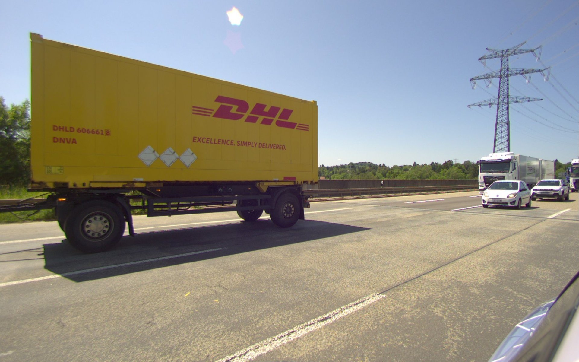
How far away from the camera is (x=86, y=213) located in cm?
596

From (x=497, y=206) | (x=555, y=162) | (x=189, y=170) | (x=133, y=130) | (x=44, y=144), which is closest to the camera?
(x=44, y=144)

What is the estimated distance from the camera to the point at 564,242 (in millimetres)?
6912

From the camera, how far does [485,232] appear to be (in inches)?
322

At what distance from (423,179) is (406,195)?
26.2 ft

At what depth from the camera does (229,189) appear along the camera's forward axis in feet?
27.1

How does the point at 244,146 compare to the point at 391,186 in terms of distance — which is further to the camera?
the point at 391,186

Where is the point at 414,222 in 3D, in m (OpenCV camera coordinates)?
(4.39, 1.47, 10.24)

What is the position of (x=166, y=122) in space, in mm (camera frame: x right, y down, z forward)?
(-2759, -1236, 6949)

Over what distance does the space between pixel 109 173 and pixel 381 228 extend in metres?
7.21

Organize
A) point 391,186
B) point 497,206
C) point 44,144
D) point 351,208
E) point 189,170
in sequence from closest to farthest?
point 44,144, point 189,170, point 351,208, point 497,206, point 391,186

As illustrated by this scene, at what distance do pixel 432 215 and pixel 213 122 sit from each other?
919 centimetres

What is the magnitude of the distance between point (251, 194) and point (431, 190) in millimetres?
30439

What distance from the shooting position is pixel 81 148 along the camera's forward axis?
590 cm

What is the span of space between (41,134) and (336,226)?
7.66m

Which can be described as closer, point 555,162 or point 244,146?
point 244,146

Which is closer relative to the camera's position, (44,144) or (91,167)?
(44,144)

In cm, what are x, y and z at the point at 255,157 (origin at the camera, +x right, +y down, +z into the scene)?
(-86, -54, 852)

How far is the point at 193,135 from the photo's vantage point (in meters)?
7.36

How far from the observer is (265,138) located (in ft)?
28.7

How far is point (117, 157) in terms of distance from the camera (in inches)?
246

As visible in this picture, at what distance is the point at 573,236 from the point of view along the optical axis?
24.8ft

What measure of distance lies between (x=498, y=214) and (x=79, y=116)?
14.4 m
